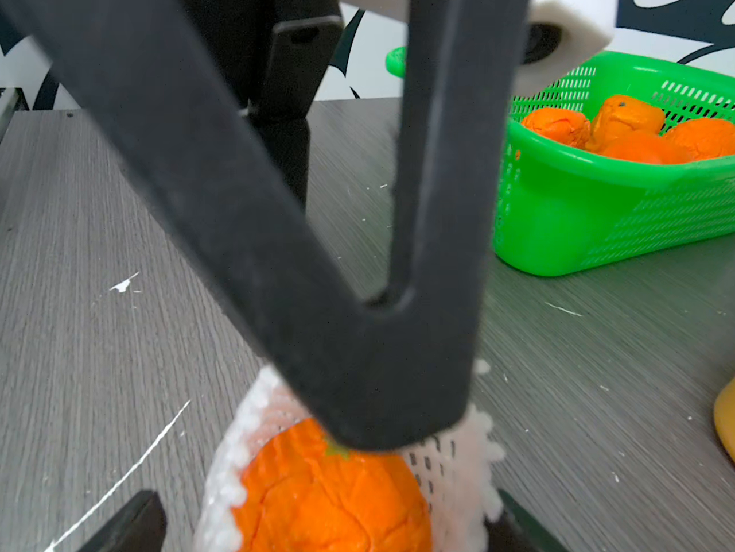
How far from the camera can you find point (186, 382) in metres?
0.185

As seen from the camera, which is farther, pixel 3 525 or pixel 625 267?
pixel 625 267

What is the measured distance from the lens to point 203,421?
172mm

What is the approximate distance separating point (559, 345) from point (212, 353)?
209 millimetres

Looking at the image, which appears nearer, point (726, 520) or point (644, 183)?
point (726, 520)

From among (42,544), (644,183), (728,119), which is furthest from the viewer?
(728,119)

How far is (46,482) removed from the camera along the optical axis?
14.1cm

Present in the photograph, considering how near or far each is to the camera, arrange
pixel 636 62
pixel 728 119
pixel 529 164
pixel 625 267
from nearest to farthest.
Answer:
pixel 529 164 → pixel 625 267 → pixel 728 119 → pixel 636 62

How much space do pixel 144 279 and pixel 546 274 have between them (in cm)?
27.9

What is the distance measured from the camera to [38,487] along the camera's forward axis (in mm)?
139

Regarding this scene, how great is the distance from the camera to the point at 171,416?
0.561ft

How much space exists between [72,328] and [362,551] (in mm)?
200

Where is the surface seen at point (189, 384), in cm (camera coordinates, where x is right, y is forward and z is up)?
(-9.1, 18.5, -5.1)

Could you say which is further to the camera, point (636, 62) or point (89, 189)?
point (636, 62)

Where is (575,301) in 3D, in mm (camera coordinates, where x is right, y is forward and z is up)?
(144, 289, -18)

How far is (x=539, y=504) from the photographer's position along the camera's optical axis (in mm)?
173

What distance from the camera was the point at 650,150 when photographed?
0.340 m

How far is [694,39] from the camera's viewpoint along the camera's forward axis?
0.514 m

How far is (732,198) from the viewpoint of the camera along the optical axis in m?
0.312

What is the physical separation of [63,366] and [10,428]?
0.033 metres

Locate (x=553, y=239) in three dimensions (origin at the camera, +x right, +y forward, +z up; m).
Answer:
(0.120, 0.270, 0.022)

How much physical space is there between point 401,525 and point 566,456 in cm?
13.7
